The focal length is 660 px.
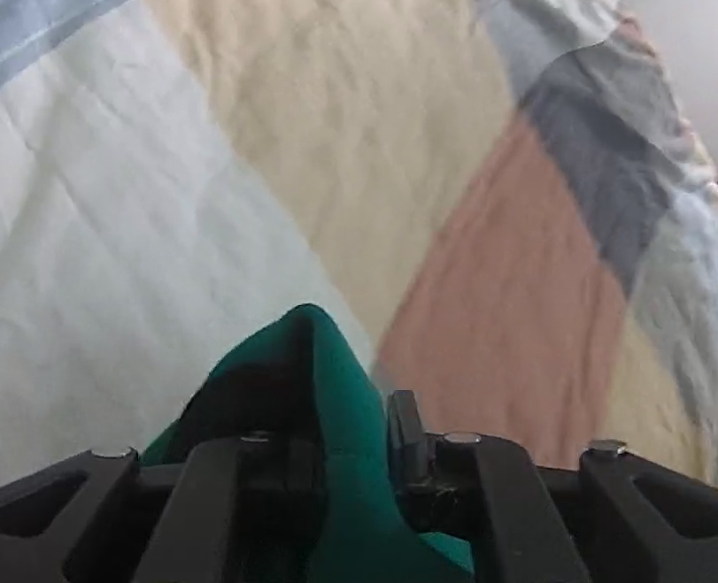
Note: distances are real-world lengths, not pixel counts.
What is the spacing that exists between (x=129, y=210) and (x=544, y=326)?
29.2cm

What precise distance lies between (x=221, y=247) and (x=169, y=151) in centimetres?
4.3

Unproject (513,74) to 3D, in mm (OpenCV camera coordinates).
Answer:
(117, -163, 475)

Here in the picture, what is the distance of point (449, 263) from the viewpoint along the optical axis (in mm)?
372

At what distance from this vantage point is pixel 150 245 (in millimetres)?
231

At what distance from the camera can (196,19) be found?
0.273m

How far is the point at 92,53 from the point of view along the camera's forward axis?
0.751ft

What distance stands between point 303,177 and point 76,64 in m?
0.116

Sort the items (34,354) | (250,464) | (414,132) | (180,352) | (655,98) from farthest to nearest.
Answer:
(655,98)
(414,132)
(180,352)
(34,354)
(250,464)

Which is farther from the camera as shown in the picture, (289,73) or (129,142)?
(289,73)

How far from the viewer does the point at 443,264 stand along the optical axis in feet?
1.215

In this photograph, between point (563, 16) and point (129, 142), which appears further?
point (563, 16)

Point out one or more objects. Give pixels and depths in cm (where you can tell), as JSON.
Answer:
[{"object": "green garment", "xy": [339, 396]}, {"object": "patchwork bedspread", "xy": [11, 140], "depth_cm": 19.8}]

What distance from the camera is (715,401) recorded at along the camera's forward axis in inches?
24.79

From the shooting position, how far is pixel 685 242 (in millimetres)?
657

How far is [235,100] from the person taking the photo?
0.280 m

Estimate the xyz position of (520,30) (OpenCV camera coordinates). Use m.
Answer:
(0.131, -0.211, 0.502)

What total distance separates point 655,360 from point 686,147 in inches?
13.67
